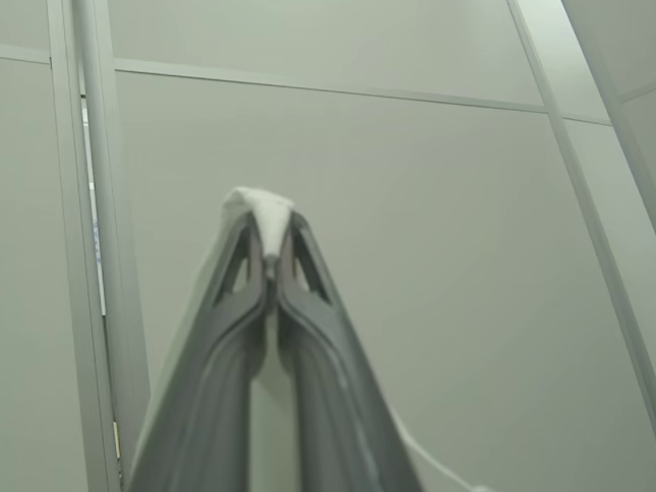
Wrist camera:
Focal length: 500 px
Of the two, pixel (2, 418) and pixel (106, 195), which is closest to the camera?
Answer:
pixel (2, 418)
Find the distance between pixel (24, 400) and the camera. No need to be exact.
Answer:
43 centimetres
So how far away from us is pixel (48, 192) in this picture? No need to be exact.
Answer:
47 centimetres
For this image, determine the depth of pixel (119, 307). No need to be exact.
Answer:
48 centimetres
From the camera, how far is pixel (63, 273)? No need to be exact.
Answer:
46 centimetres
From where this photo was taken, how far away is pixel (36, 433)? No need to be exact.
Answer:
43 centimetres
